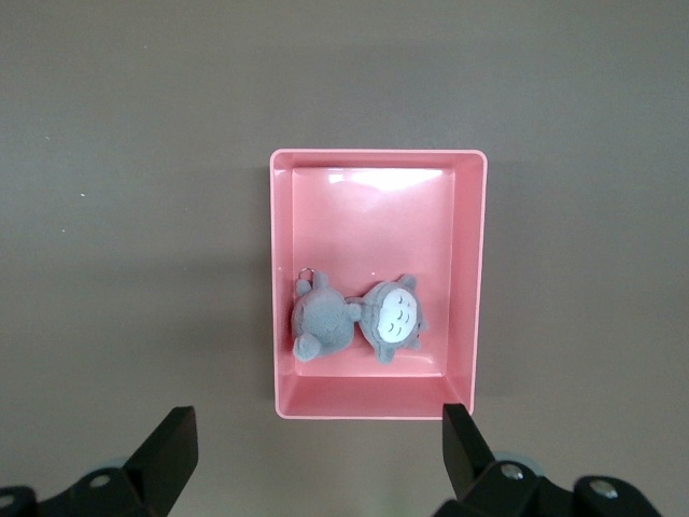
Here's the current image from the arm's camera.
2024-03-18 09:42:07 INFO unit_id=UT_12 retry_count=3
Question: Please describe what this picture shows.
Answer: Two grey plush toys lie side by side in a pink rectangular tray, with black gripper parts visible along the lower edge of the picture.

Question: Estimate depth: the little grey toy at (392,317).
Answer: about 51.5 cm

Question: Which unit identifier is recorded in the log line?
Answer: The recorded unit identifier is UT_12.

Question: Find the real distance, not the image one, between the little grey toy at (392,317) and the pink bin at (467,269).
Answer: about 11.0 cm

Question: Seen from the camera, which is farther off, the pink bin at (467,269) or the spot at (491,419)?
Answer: the spot at (491,419)

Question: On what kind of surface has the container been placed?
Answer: It rests on a plain, smooth grey surface.

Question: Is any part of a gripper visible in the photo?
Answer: Yes, it is visible.

